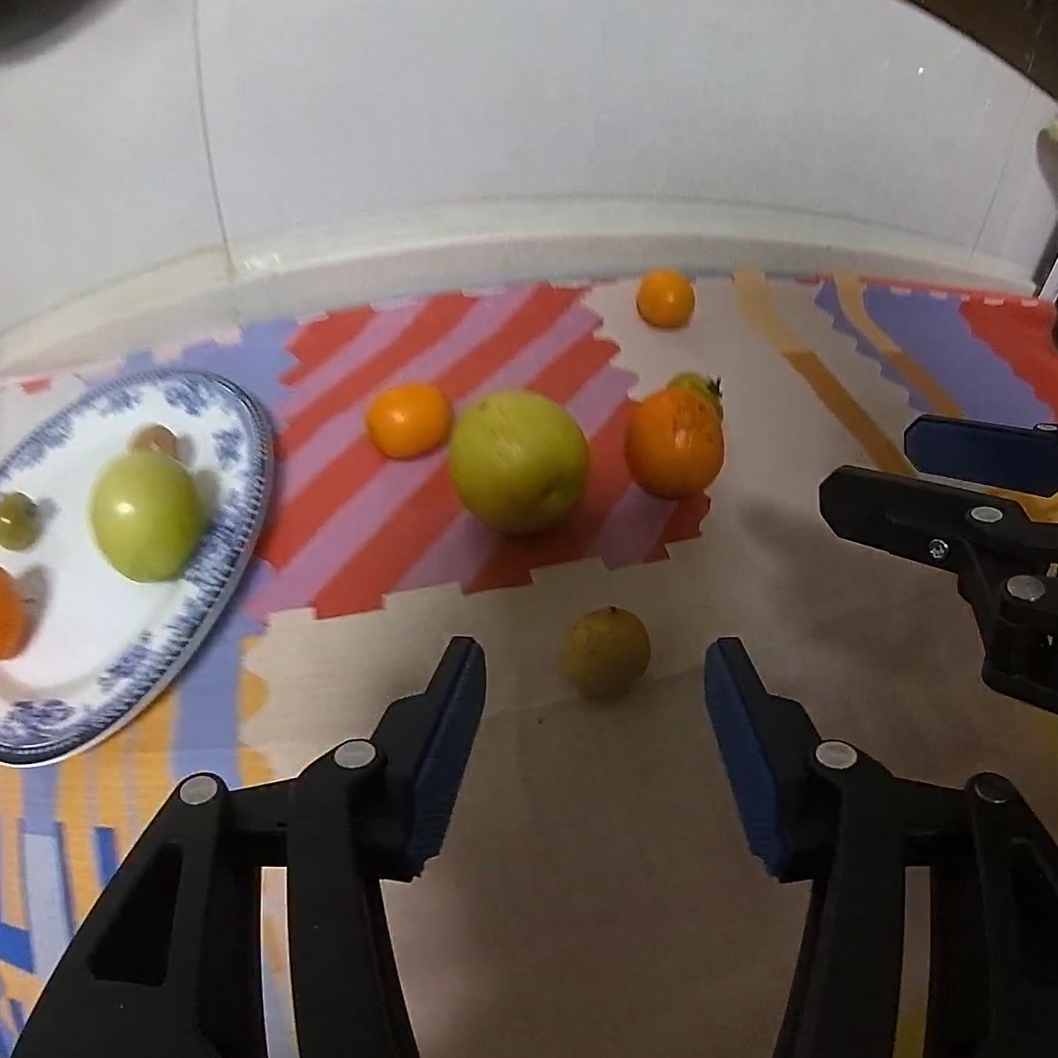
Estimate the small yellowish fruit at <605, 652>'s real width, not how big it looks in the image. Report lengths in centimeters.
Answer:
2.8
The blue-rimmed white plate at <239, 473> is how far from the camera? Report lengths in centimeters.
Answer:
19.3
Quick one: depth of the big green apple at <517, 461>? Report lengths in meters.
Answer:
0.175
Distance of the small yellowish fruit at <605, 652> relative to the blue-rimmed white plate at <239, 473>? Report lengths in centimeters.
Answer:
16.3
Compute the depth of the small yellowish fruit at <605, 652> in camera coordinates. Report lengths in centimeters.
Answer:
15.3
